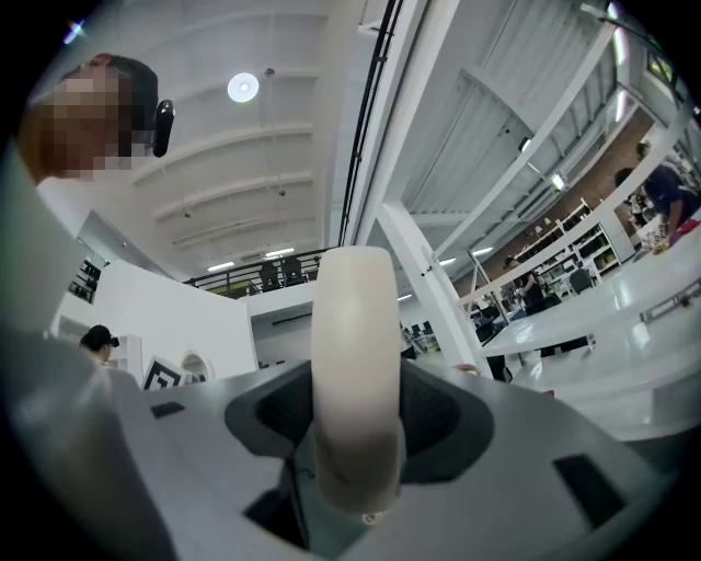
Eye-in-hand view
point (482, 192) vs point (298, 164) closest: point (482, 192)
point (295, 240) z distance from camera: 6.82 m
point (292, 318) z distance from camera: 4.10 m
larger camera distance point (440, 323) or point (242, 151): point (242, 151)
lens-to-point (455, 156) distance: 1.56 m
